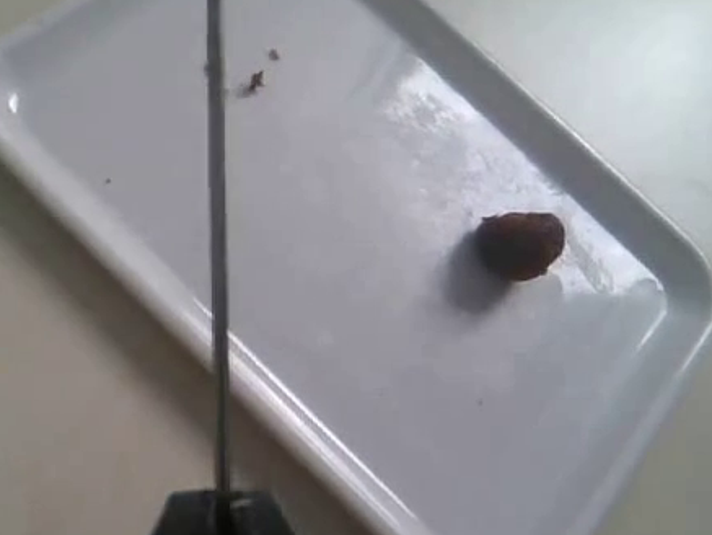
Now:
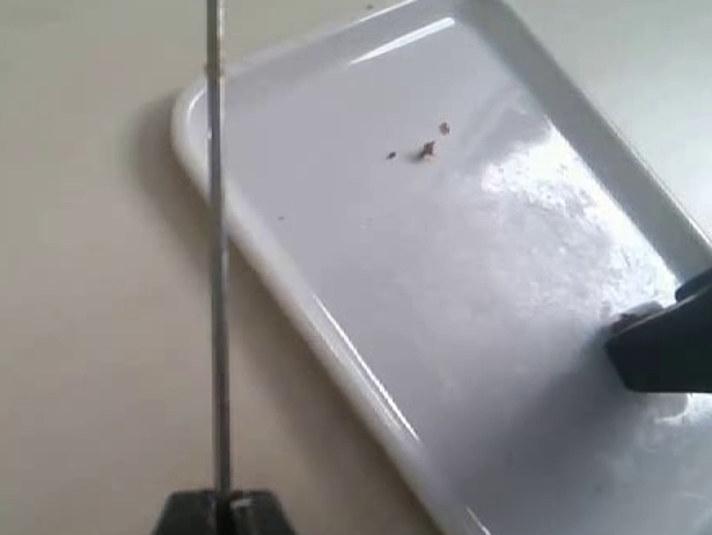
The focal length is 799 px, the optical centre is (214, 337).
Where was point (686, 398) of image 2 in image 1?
[563, 289]
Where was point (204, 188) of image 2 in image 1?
[14, 164]
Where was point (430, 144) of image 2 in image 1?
[259, 74]
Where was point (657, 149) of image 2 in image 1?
[505, 38]
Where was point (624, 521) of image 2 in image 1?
[510, 430]
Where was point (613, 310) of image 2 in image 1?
[475, 215]
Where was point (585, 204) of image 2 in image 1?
[435, 110]
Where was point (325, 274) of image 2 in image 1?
[163, 234]
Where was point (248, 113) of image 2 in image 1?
[55, 74]
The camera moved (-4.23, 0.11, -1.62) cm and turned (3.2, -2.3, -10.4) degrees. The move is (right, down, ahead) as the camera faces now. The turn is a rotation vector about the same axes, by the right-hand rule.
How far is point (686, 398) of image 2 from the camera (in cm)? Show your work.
In image 1: (563, 289)
Lens distortion: small
Without the rotation = (563, 289) rotated by (-3.2, 2.3, 10.4) degrees = (601, 401)
Parallax in x = 601 - 686 = -85 px
Pixels from centre = 601 - 214 = 387 px
Depth = (focal length * move right - pixels from centre * move ahead) / parallax = (799 * (-4.23) - 387 * (-1.62)) / (-85) = (-3379.77 - (-626.94)) / (-85) = -2752.83 / (-85) = 32.4 cm
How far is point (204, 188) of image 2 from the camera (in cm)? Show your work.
In image 1: (14, 164)
Lens distortion: small
Without the rotation = (14, 164) rotated by (-3.2, 2.3, 10.4) degrees = (79, 182)
Parallax in x = 79 - 204 = -125 px
Pixels from centre = 79 - 214 = -135 px
Depth = (focal length * move right - pixels from centre * move ahead) / parallax = (799 * (-4.23) - (-135) * (-1.62)) / (-125) = (-3379.77 - 218.7) / (-125) = -3598.47 / (-125) = 28.8 cm
